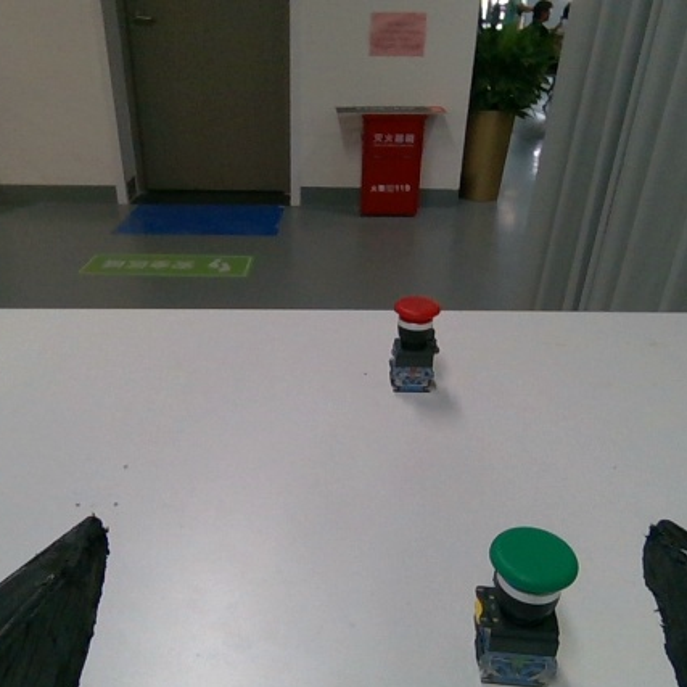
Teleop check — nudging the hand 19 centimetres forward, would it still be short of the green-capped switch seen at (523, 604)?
No.
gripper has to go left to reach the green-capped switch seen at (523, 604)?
No.
